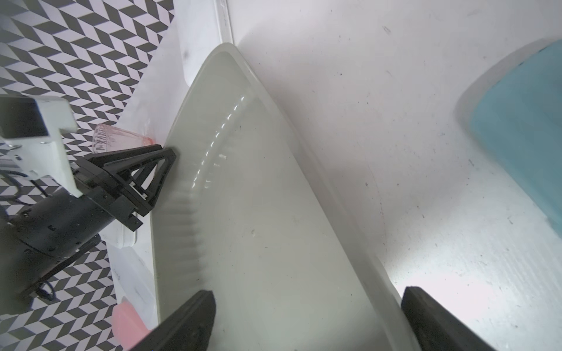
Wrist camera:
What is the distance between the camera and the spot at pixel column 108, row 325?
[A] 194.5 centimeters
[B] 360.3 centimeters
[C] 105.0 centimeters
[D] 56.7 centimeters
D
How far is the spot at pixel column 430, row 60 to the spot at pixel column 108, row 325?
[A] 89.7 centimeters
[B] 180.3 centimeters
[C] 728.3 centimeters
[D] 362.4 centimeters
A
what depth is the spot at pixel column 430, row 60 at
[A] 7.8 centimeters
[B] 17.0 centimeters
B
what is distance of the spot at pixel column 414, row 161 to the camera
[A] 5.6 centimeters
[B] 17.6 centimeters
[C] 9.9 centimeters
B
